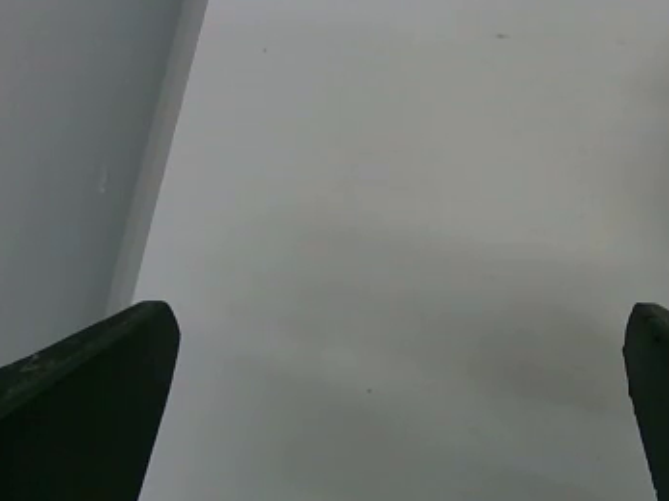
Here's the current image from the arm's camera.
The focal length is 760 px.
How much greater is the camera distance to the spot at <301, 78> than to the spot at <400, 419>? Answer: Around 44 mm
i need the depth for the spot at <201, 380> Answer: Around 276 mm
please estimate depth for the spot at <45, 411> Answer: Around 107 mm
